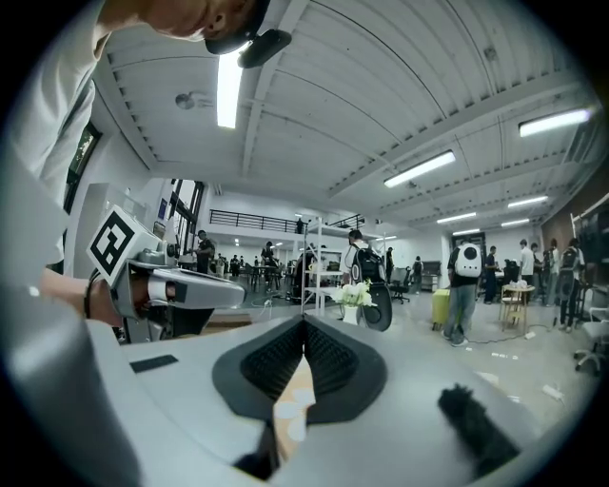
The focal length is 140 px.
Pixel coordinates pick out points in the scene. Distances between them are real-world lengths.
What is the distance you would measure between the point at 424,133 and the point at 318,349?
2.394 m

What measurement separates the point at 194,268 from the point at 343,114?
4.248 metres

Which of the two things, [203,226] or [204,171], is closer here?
[204,171]

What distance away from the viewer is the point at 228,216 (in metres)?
4.512

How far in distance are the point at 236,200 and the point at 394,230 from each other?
18.370 feet

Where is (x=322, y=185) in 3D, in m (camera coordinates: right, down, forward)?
(0.267, -1.249, 2.991)

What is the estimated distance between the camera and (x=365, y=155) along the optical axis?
1.993 metres

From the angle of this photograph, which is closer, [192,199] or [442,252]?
[442,252]

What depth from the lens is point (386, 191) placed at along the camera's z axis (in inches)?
116.65

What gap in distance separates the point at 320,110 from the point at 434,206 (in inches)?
155.76

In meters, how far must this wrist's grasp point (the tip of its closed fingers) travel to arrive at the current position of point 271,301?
3.105

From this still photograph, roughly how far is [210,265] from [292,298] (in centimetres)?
225.0

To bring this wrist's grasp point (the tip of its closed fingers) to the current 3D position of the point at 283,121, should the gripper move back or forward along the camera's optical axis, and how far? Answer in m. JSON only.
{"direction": "forward", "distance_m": 1.333}

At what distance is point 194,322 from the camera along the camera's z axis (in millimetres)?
123

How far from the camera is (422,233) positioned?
4.162 metres

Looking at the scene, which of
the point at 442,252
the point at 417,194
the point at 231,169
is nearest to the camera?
the point at 231,169

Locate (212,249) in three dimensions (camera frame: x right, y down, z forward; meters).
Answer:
(-2.491, 0.175, 3.238)

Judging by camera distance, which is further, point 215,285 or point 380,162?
point 380,162

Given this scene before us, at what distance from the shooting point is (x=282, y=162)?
2242mm

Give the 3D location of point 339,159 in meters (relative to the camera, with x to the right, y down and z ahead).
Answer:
(0.487, -1.392, 2.149)

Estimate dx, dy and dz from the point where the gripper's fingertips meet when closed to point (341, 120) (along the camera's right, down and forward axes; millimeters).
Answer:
(391, -1566, 1310)

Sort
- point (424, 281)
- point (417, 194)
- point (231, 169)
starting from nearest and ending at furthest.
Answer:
point (231, 169) < point (417, 194) < point (424, 281)

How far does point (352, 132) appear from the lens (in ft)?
5.218

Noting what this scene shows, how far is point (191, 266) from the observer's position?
9.386ft

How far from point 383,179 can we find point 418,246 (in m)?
3.194

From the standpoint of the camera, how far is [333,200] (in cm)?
341.2

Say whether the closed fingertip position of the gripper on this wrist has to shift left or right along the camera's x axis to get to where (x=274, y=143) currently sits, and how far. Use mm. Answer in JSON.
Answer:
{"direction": "left", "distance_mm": 511}
